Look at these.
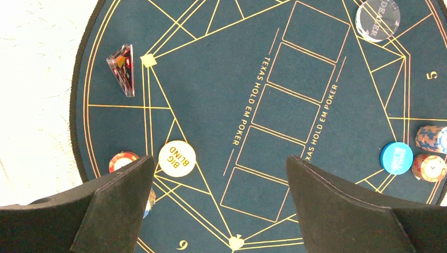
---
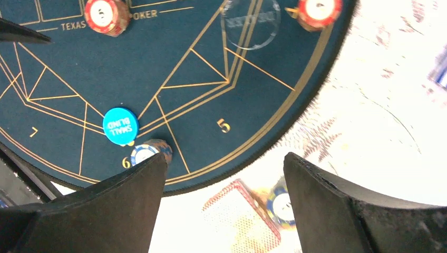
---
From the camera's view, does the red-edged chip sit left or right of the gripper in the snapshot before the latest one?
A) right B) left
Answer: B
